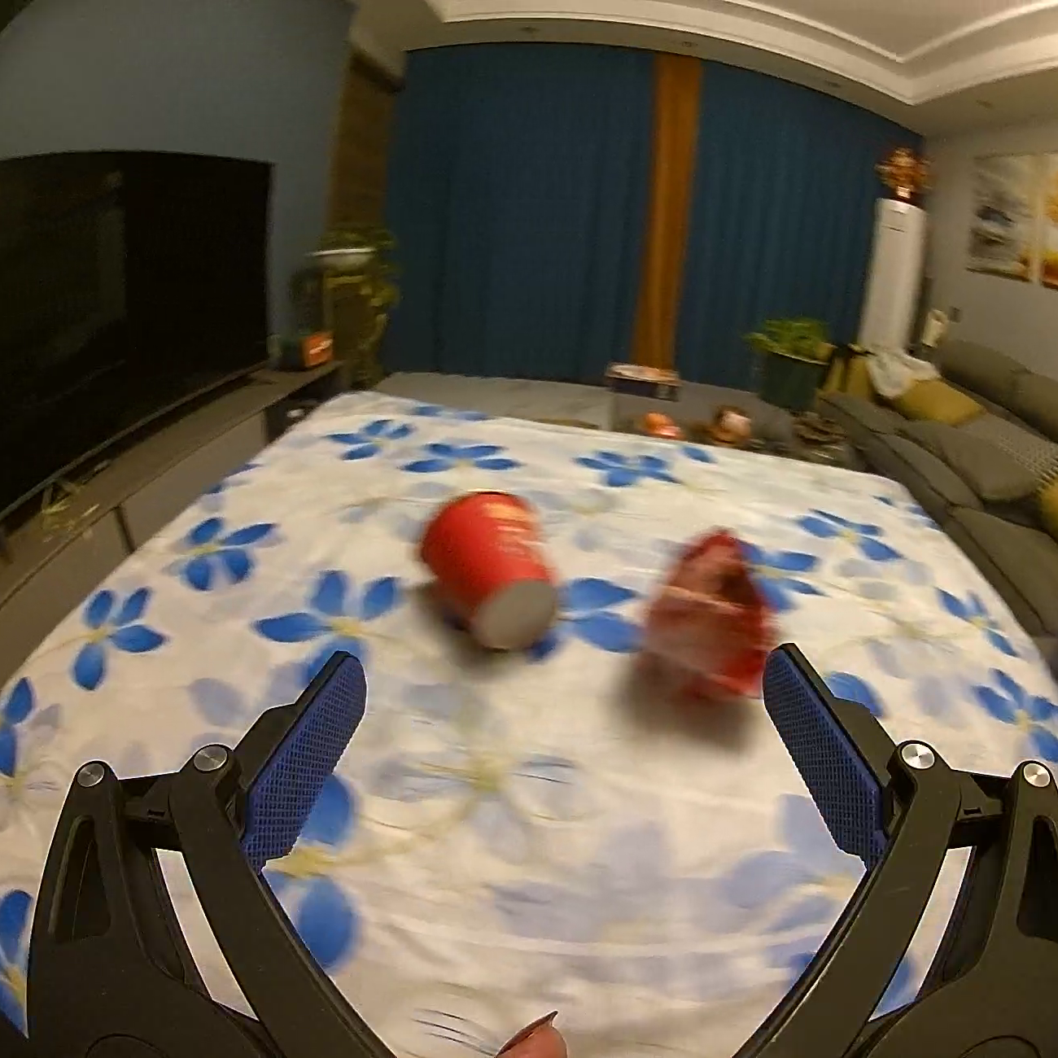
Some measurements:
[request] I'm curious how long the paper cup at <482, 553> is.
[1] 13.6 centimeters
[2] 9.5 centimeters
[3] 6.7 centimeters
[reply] [2] 9.5 centimeters
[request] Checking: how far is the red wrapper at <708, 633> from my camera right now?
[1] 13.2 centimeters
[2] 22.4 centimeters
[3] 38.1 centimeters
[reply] [2] 22.4 centimeters
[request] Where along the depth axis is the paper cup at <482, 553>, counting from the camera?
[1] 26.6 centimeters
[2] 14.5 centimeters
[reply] [1] 26.6 centimeters
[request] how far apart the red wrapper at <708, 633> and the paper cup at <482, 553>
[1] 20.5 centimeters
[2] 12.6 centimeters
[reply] [2] 12.6 centimeters
